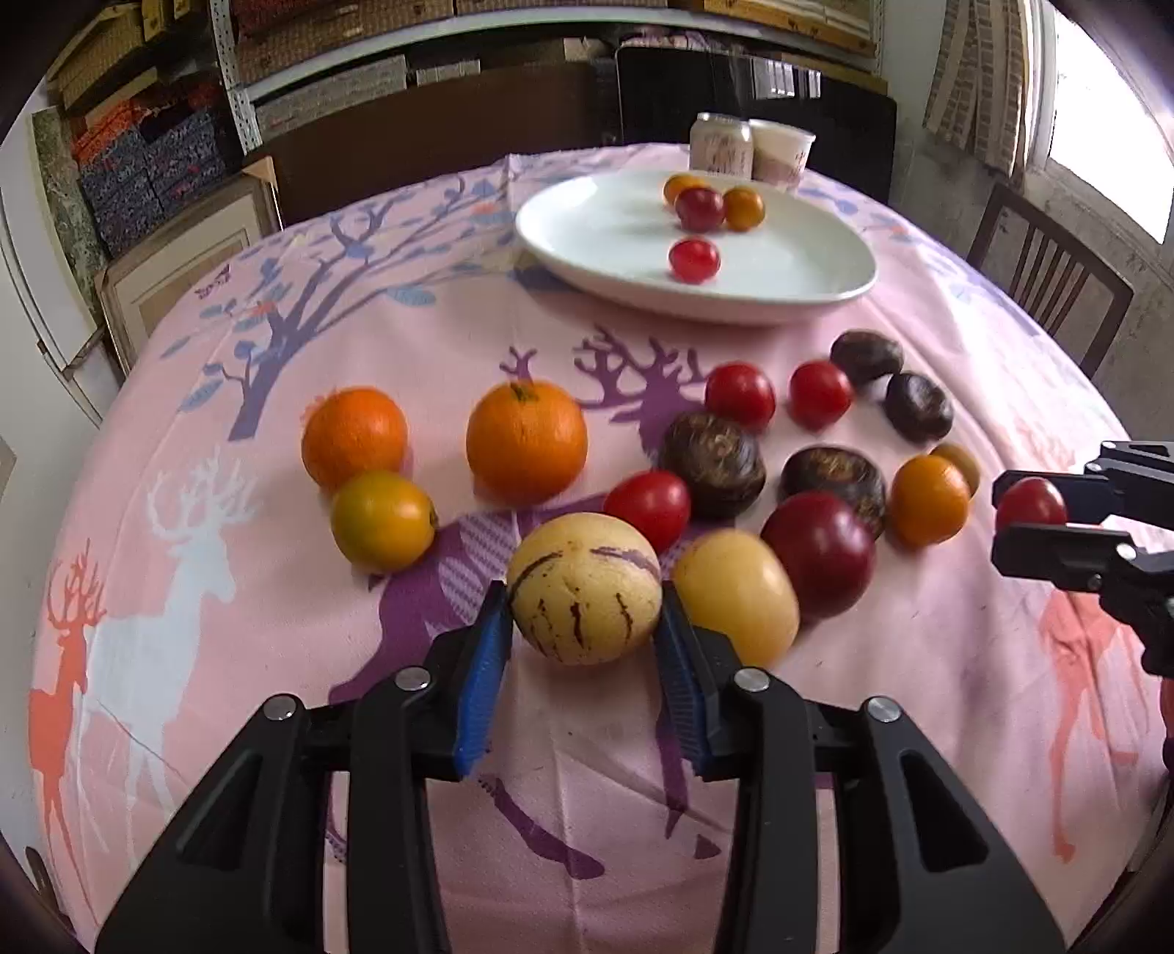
the orange at (527, 428) width across ... 4.2 centimeters
the orange at (527, 428) or the white plate at (605, 233) farther away ... The white plate
depth of the red cherry tomato at (654, 498) ... 14.1 centimeters
